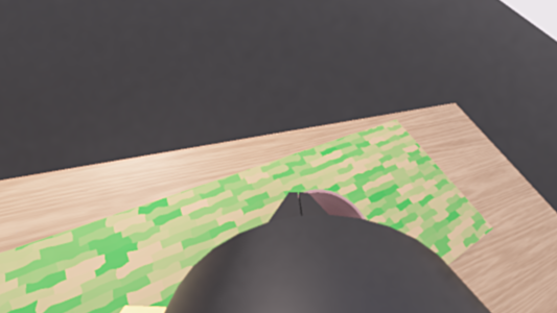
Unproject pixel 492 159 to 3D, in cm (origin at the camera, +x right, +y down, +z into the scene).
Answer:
(37.6, 0.5, 45.5)

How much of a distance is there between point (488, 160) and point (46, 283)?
0.62 m

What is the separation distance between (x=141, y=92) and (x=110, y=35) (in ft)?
1.61

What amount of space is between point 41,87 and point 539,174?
2859mm

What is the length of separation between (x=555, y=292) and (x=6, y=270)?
0.60 meters

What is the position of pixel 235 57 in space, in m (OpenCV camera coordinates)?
(-0.272, -0.624, 1.641)

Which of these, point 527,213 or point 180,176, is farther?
point 527,213

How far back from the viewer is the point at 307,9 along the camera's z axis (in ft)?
7.22

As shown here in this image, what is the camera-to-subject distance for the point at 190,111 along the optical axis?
132.9 cm

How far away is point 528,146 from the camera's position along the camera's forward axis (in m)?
1.81

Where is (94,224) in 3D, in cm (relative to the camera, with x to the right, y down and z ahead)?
(-18.2, 6.8, 25.9)

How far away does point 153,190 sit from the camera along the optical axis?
0.29m

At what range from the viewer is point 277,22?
1984 mm

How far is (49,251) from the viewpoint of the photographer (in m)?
0.24

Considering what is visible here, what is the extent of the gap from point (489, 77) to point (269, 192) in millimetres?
2778

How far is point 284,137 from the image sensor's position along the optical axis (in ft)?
1.24

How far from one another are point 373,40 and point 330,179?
219.8 centimetres

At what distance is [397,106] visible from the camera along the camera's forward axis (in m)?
1.73

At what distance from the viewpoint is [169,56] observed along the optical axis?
151.4 cm
